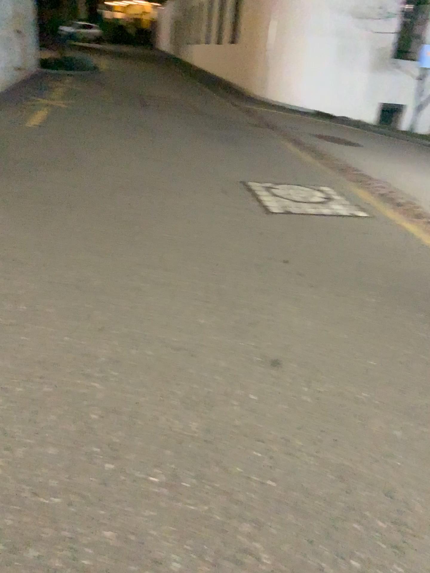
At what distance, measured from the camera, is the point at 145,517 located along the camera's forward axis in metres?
1.52

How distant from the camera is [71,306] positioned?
2.57m

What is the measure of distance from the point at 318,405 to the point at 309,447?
0.28m

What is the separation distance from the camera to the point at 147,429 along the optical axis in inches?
73.0

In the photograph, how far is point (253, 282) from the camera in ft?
10.4

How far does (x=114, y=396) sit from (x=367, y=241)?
2.92m

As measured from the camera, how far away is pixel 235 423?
1.96 m

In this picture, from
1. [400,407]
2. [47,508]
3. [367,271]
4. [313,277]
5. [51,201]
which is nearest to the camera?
[47,508]

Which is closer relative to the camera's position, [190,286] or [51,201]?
[190,286]

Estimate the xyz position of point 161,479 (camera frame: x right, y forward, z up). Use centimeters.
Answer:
(-18, 166, -69)

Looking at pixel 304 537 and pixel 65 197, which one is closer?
pixel 304 537

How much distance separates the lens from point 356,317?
115 inches

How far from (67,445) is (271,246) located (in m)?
2.44

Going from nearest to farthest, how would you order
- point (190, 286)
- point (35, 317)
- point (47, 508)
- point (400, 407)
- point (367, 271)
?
point (47, 508), point (400, 407), point (35, 317), point (190, 286), point (367, 271)

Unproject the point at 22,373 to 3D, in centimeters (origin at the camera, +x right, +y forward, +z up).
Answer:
(-82, 205, -40)

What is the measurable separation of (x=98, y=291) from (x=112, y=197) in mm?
1756

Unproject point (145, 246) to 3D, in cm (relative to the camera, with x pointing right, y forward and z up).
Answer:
(-50, 345, 25)

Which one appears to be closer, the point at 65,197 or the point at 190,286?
the point at 190,286

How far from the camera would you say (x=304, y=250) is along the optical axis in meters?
3.79

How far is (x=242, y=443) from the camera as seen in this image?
1.86 meters

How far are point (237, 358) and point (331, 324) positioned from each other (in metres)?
0.73

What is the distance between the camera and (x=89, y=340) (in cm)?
233

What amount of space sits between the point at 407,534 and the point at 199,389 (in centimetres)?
96
